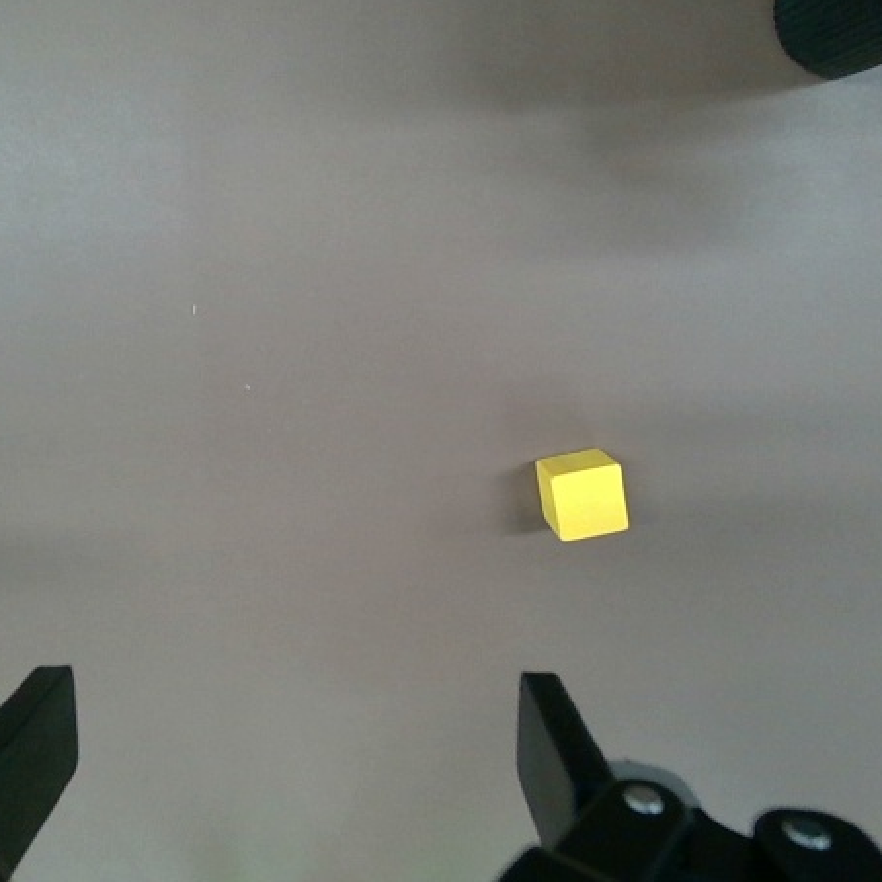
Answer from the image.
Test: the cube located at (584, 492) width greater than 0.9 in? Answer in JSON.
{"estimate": true}
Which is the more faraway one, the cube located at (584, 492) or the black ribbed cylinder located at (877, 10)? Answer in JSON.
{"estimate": "cube"}
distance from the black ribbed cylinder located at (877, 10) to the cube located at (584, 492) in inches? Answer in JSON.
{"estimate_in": 12.8}
